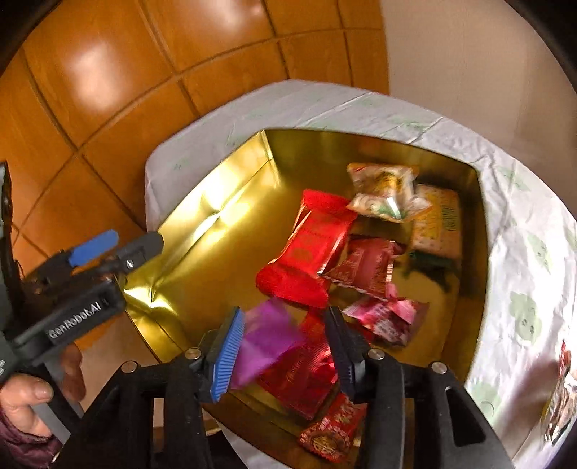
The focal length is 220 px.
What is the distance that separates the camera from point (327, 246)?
0.178 meters

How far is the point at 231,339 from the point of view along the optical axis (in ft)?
0.294

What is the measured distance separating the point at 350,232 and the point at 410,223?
0.058 m

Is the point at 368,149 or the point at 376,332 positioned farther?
the point at 368,149

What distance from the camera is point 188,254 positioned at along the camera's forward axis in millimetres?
239

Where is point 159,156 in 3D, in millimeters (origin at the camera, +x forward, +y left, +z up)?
(458, 313, 240)

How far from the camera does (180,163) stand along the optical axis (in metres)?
0.387

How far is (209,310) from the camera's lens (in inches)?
7.64

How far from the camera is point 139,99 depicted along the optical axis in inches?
17.08

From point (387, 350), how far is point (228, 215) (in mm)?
218

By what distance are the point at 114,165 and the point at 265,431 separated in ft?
2.517

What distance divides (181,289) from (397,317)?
0.664ft

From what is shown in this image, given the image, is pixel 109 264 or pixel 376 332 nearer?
pixel 109 264

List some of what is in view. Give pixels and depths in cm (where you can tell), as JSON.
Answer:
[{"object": "yellow packet", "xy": [436, 220], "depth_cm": 16.3}, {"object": "purple packet", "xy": [266, 339]}, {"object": "bright red packet", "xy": [310, 249], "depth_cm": 17.8}, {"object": "red patterned sweet", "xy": [332, 429], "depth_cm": 10.1}, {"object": "clear-wrapped snack", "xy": [385, 191]}, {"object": "maroon packet", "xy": [363, 266], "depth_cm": 14.9}]

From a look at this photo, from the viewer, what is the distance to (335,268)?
0.158 meters

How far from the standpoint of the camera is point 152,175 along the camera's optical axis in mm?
403

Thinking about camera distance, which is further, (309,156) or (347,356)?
(309,156)

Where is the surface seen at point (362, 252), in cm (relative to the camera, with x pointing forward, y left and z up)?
(15.6, -5.8, 0.0)
